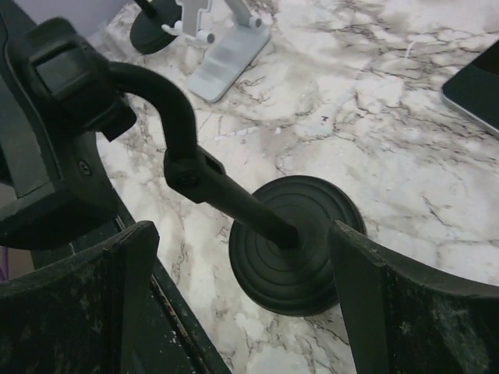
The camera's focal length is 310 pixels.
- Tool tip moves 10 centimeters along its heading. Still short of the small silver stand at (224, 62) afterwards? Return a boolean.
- True
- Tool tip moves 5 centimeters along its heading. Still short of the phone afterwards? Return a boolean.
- True
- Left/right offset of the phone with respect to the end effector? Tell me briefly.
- From here, 17.0 centimeters to the right.
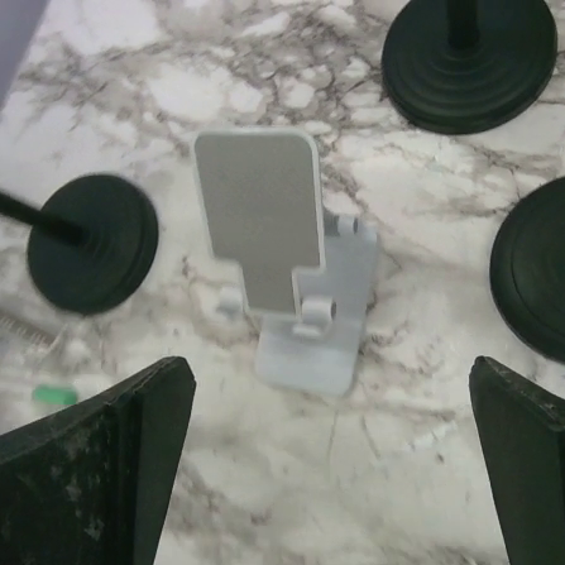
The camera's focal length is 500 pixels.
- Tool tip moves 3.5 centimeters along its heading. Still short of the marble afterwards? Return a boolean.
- False
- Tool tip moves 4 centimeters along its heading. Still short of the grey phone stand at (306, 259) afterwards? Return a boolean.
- True
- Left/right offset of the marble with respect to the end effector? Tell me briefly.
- From here, 0.9 centimeters to the right.
